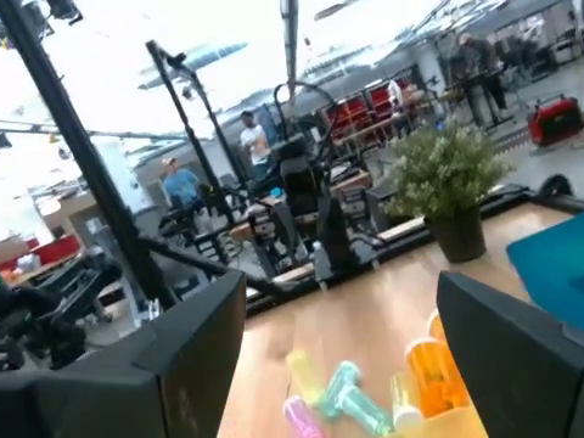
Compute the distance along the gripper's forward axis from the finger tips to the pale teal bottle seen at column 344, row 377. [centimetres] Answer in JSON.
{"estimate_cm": 24.0}
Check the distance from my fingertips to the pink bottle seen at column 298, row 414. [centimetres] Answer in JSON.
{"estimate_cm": 34.4}
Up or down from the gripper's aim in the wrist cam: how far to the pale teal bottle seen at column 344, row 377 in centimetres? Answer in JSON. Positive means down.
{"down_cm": 25.9}
